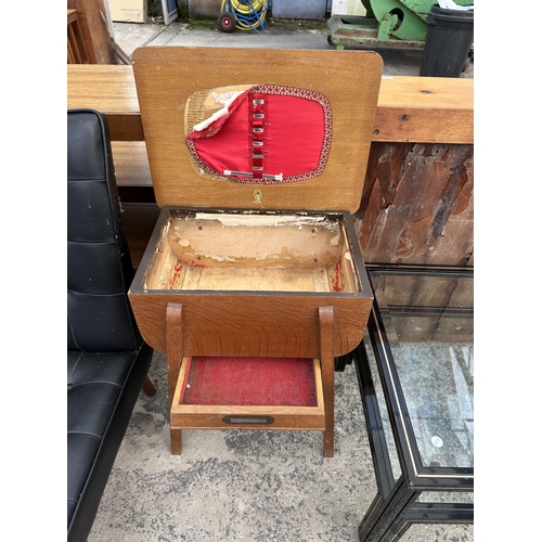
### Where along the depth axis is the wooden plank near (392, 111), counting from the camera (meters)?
The depth is 0.991 meters.

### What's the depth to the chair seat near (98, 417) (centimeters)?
Depth: 90.5 centimeters.

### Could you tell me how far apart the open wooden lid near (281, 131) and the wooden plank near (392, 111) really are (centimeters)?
approx 22.4 centimeters

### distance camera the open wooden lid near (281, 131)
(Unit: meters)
About 0.951 meters from the camera.

